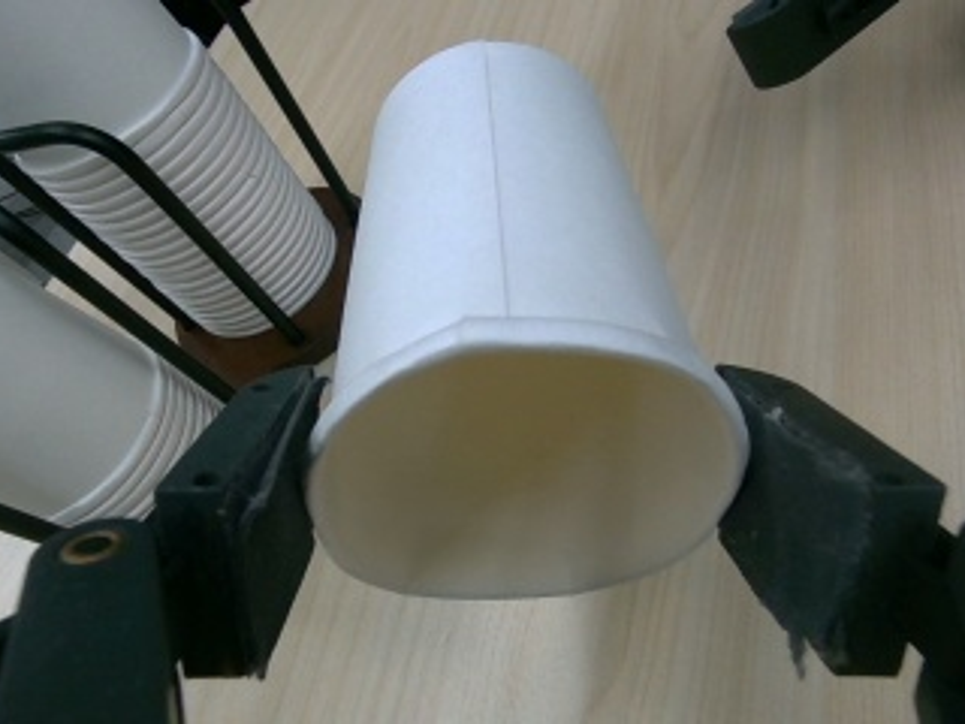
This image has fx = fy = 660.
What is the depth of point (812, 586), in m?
0.072
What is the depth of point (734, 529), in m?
0.087
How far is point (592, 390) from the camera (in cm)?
7.2
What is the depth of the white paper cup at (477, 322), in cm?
8.2
